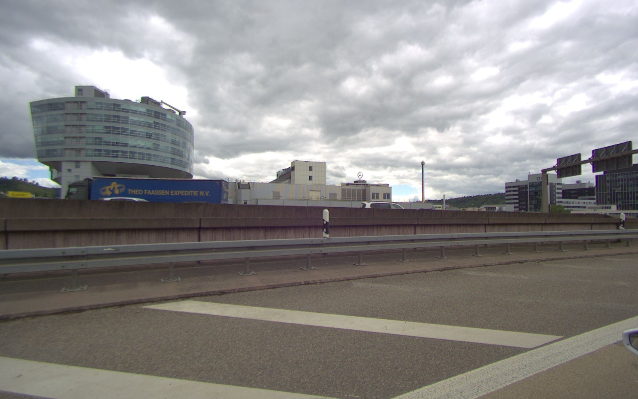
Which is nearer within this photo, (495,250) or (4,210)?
(495,250)

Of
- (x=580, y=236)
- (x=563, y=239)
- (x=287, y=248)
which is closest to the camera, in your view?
(x=287, y=248)

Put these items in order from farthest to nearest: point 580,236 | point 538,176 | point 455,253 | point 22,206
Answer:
point 538,176, point 22,206, point 580,236, point 455,253

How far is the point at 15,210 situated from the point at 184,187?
20.0 meters

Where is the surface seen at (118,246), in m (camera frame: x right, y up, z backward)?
(-3.03, -0.63, -4.88)

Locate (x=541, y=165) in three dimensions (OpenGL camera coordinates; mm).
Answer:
(27916, 4385, -41475)

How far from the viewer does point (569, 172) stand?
3897 centimetres

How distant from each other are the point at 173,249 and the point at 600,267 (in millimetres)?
9687

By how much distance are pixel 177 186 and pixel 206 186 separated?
2.99 metres

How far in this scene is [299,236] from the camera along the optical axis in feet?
25.8

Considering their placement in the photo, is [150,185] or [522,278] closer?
[522,278]

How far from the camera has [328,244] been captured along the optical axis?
6.71m

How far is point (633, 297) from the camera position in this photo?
551cm

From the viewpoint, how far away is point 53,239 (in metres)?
5.56

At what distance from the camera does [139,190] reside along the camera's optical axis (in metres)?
34.0

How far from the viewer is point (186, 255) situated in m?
5.37

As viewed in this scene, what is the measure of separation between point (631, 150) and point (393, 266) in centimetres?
3665

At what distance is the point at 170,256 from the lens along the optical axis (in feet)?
17.2

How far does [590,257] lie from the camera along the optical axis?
9.55 metres

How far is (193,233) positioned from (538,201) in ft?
157

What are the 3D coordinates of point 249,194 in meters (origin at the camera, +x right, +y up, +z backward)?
(-16.46, 1.64, -74.30)

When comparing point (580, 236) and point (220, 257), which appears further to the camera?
point (580, 236)

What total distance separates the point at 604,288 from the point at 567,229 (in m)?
7.98
